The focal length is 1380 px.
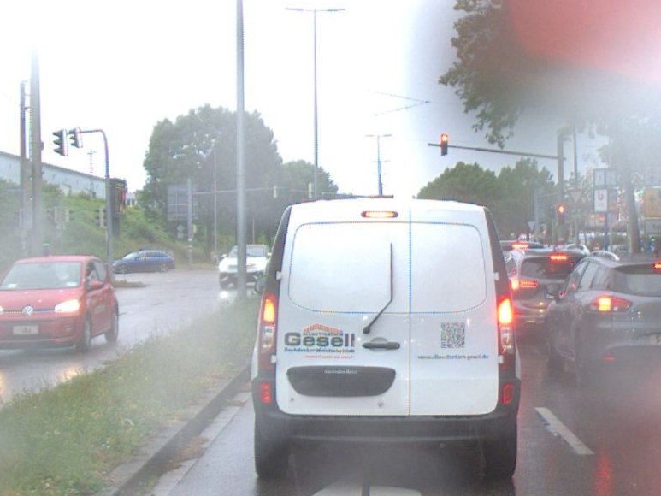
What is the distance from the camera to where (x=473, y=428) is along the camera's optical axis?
28.2 ft

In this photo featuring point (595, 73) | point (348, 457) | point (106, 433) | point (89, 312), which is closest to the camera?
point (348, 457)

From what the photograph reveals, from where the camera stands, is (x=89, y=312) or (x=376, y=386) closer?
(x=376, y=386)

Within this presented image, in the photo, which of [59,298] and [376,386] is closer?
[376,386]

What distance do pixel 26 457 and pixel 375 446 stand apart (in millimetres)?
2098

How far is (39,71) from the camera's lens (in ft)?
185

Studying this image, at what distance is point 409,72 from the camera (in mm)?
8661

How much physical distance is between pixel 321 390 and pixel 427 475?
855 mm

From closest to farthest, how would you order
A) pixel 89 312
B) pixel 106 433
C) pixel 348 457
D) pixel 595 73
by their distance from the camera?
pixel 348 457
pixel 106 433
pixel 89 312
pixel 595 73

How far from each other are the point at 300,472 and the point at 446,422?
0.96 m

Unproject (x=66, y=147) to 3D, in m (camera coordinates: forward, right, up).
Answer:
(64.22, -12.07, 4.39)

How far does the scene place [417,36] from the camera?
8.57 meters

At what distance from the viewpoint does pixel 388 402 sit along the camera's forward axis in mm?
8638

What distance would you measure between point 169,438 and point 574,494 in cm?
300

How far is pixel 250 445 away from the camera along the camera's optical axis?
8671mm

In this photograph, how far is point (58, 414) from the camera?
11045mm

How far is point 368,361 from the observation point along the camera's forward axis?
340 inches

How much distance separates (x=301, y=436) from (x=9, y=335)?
14.3m

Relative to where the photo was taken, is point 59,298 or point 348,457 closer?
point 348,457

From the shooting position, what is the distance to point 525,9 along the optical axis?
3706cm

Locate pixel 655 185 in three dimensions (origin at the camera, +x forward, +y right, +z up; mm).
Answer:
(46341, 11036, 2029)

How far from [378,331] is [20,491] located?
2.39m

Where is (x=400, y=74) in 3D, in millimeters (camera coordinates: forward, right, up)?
(8661, 439, 1034)
